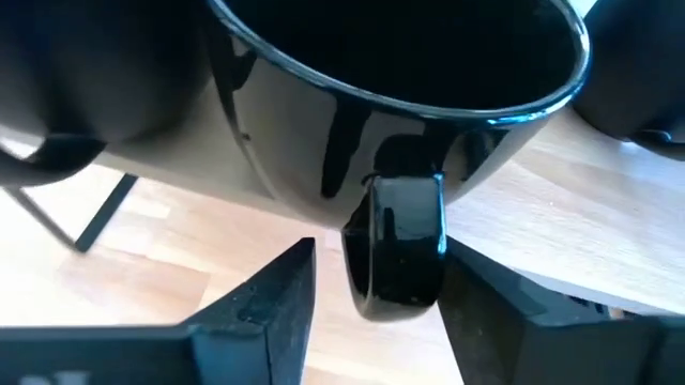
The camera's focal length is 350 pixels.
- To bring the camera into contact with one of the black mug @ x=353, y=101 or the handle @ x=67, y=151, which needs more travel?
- The handle
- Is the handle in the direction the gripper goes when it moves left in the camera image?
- Yes
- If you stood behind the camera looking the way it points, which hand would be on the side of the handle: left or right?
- Left
